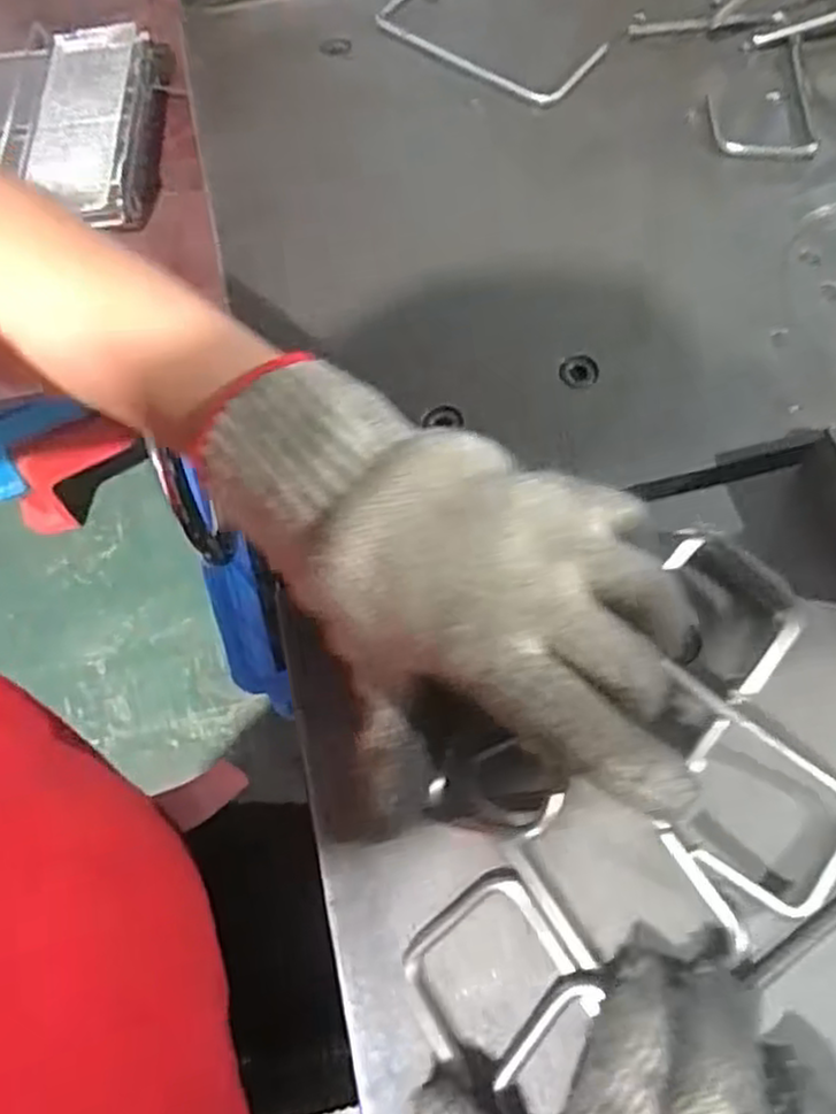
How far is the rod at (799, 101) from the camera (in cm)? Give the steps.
Endpoints: (792, 38), (792, 161)
True size: about 6.3 cm
Size in the image = 161 - 38 = 123 px
Focal length: about 810 px
Depth = focal length * true size / size in the image = 810 * 6.3 / 123 = 41.5 cm
